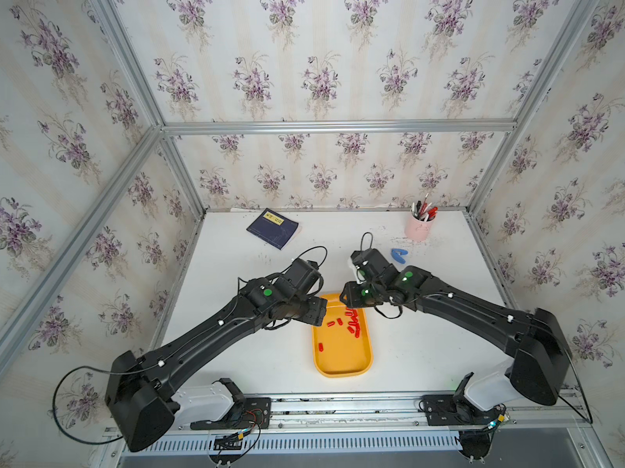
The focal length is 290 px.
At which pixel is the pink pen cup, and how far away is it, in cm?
(416, 231), 106.7 cm
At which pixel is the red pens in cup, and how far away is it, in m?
(423, 210), 1.086 m
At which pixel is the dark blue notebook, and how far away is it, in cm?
(279, 230), 114.3 cm
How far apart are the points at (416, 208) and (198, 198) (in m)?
0.889
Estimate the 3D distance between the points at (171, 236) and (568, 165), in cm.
131.0
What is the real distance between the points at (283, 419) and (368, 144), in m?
0.914
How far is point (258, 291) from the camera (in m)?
0.529
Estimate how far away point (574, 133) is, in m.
0.795
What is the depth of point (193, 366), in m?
0.442
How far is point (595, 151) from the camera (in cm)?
74.7
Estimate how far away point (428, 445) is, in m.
0.710
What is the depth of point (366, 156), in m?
1.083
